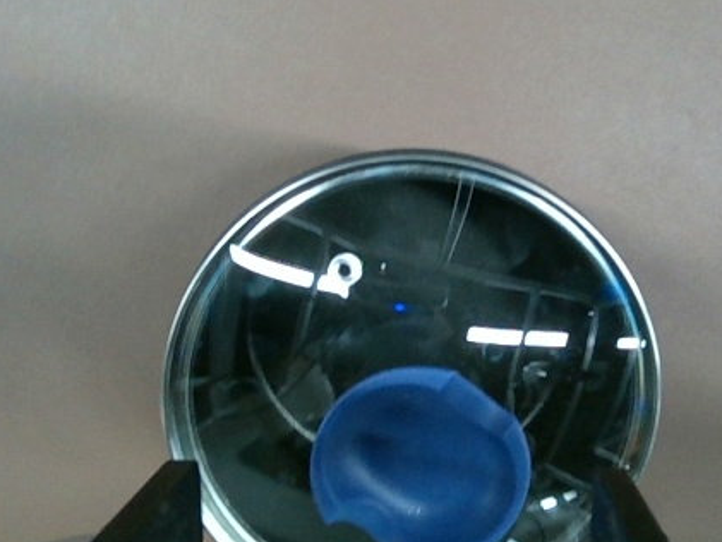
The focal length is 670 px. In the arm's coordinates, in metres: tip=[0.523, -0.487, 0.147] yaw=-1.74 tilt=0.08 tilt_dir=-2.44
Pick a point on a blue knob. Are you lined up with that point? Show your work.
Blue knob: pixel (419, 455)
Going straight down, the gripper lands at: (397, 464)
Offset right in the picture ≈ 0.006 m
Offset up in the picture ≈ 0.002 m
Picture right, in the arm's axes = (cos(yaw), sin(yaw)) = (cos(-1.74), sin(-1.74)) = (-0.168, -0.986)
Picture up, in the arm's axes = (-sin(yaw), cos(yaw)) = (0.986, -0.168)
Move = offset right × picture right + offset up × picture up = 0.006 × (-0.168, -0.986) + 0.002 × (0.986, -0.168) = (0.001, -0.006) m
Target = tip + move = (0.523, -0.487) + (0.001, -0.006) = (0.524, -0.493) m
Distance to move = √(0.001² + (-0.006)²) = 0.006 m
Lined up (within 0.02 m)? 0.006 < 0.02, so yes
